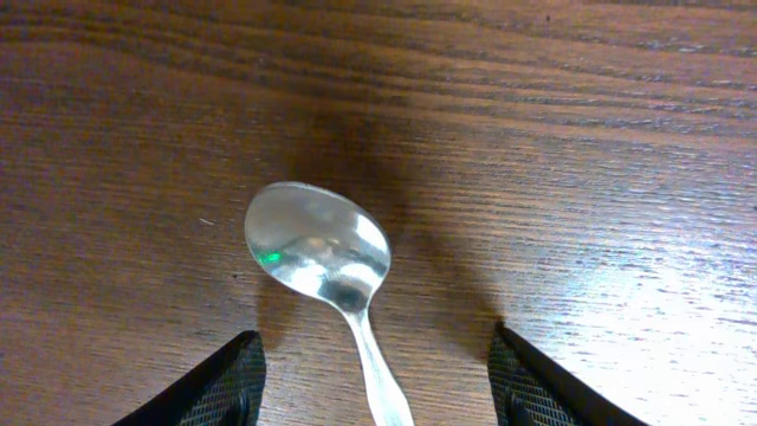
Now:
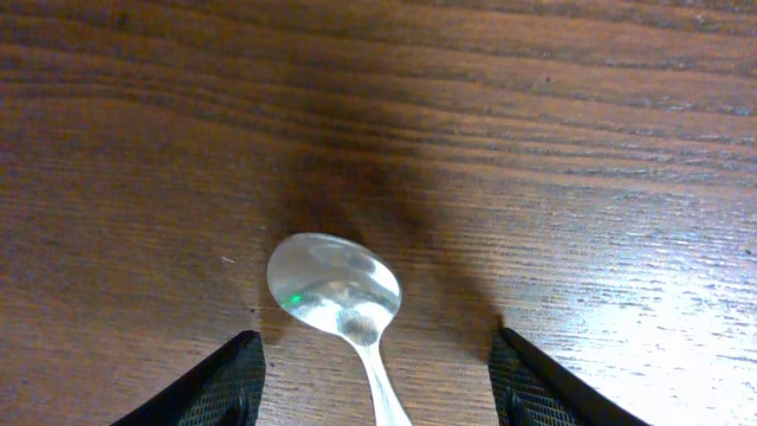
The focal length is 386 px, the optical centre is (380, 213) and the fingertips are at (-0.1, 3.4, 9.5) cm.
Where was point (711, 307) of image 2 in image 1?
[715, 267]
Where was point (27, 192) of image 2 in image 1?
out of view
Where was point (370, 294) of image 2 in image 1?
[354, 252]
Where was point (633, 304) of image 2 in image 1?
[634, 266]
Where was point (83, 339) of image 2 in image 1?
[58, 308]
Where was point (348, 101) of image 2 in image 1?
[331, 44]
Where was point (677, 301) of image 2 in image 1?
[679, 261]
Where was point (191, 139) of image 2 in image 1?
[161, 88]
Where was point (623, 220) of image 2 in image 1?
[626, 175]
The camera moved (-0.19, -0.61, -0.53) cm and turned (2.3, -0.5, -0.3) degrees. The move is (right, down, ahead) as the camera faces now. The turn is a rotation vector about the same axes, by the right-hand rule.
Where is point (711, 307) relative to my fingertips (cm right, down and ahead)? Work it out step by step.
Same point in image 1: (715, 267)
Lens distortion: small
Corrected for the turn = (715, 267) rotated by (-2.3, 0.5, 0.3) degrees = (723, 285)
Shift in y = 285 - 307 = -22 px
Pixels from centre = 285 - 213 = 72 px
Depth = (focal length * move down - pixels from centre * move ahead) / shift = (386 * (-0.61) - 72 * (-0.53)) / (-22) = (-235.46 - (-38.16)) / (-22) = -197.3 / (-22) = 9.0 cm
Right of the camera = (x - centre x) * depth / focal length = (711 - 380) * 9.0 / 386 = 7.7 cm
Down from the camera = (y - centre y) * depth / focal length = (307 - 213) * 9.0 / 386 = 2.2 cm
Offset = (right, down, depth) - fingertips = (7.7, 2.2, 9.0) - (-0.1, 3.4, 9.5) = (7.8, -1.2, -0.5) cm
Between the fingers? no
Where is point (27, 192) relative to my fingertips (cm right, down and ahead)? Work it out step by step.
Same point in image 1: out of view, so can't triangulate
Depth by eye ≈ 9.1 cm
Right of the camera = (x - centre x) * depth / focal length = (27 - 380) * 9.1 / 386 = -8.3 cm
Down from the camera = (y - centre y) * depth / focal length = (192 - 213) * 9.1 / 386 = -0.5 cm
Offset = (right, down, depth) - fingertips = (-8.3, -0.5, 9.1) - (-0.1, 3.4, 9.5) = (-8.2, -3.9, -0.4) cm
Between the fingers? no
